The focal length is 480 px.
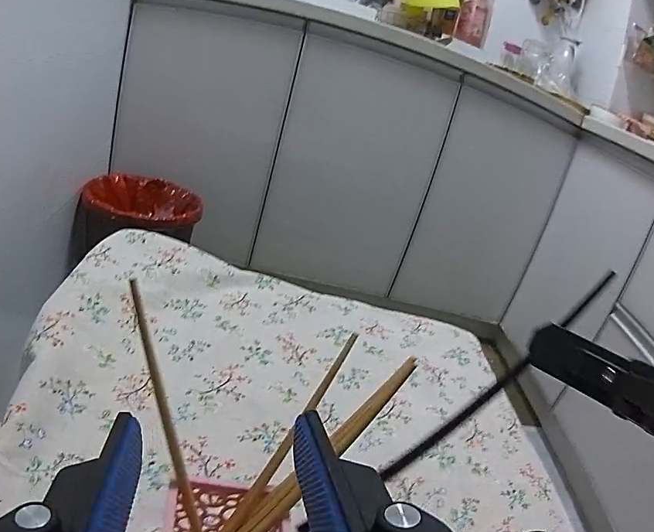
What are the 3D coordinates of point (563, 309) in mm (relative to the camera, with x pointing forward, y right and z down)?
(1159, 641, 99)

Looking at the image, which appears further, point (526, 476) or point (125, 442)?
point (526, 476)

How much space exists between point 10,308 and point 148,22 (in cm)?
71.3

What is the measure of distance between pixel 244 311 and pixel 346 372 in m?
0.156

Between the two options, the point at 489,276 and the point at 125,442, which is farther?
the point at 489,276

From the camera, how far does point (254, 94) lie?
105.1 centimetres

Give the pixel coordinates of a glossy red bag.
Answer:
(143, 201)

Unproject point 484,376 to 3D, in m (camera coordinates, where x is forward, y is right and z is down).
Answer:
(0.673, 0.240, 0.157)

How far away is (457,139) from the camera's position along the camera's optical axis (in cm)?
116.3

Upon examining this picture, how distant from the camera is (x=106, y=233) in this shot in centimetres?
84.9

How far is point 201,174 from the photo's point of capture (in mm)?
1115

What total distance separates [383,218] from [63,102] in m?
0.814

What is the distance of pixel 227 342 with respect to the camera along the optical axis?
551 mm

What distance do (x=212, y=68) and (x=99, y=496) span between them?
1077 millimetres

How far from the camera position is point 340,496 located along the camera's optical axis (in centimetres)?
8.7

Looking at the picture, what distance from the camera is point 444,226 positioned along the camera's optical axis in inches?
49.90

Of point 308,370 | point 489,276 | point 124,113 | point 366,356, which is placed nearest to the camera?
point 308,370

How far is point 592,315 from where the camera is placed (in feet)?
3.447

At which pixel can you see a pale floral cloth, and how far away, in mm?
[251,340], 571 mm
